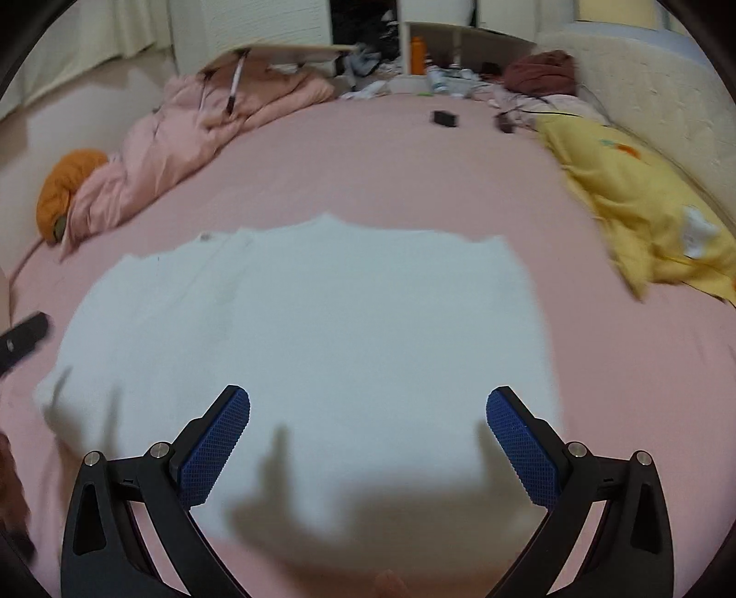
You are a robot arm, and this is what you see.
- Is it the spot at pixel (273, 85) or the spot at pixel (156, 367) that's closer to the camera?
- The spot at pixel (156, 367)
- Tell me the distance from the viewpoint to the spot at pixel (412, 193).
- Roughly 35.0 centimetres
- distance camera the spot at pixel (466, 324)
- Roughly 19.6 centimetres
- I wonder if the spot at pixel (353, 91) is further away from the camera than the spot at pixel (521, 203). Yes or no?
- Yes
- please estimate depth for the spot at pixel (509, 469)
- Roughly 12.8 centimetres
